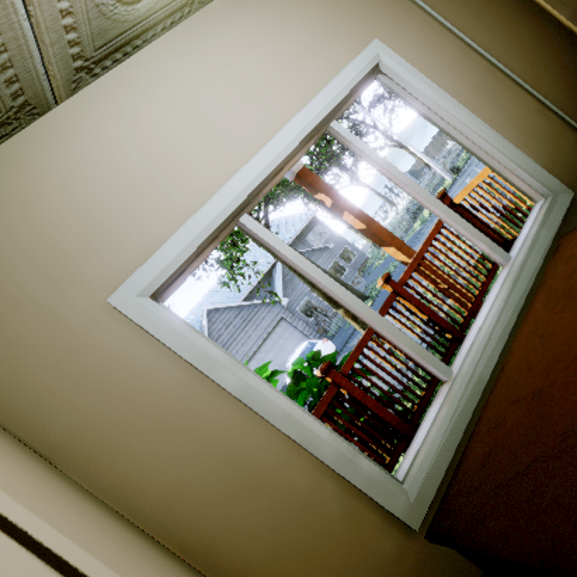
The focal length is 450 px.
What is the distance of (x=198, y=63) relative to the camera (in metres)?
2.16

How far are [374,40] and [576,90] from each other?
1.40 meters

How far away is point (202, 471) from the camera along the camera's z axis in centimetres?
152

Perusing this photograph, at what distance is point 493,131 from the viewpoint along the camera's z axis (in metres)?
2.45

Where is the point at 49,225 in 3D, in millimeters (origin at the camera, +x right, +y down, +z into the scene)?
(-863, -225, 1720)

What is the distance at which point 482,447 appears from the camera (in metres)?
1.38

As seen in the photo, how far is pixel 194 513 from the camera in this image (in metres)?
1.46

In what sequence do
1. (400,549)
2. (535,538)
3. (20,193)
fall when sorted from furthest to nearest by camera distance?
1. (20,193)
2. (400,549)
3. (535,538)

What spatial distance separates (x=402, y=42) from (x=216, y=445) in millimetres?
2351

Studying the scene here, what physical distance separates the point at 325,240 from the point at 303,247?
2.08 m

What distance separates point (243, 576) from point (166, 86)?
1968 mm

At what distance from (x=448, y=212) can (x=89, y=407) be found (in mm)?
1805

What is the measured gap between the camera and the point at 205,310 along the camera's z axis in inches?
989

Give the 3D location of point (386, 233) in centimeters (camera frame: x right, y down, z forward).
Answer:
(124, -67, 554)

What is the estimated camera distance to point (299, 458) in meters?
1.60

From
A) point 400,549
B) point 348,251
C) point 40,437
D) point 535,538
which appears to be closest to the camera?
point 535,538

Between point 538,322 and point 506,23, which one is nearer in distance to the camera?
point 538,322

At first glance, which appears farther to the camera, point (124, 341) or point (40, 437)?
point (124, 341)

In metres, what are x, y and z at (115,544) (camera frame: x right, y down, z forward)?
(-0.38, 0.58, 1.02)

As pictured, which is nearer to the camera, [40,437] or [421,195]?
[40,437]

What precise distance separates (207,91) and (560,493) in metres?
2.03

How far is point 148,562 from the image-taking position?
106cm

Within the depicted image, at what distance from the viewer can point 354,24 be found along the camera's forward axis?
2516 mm
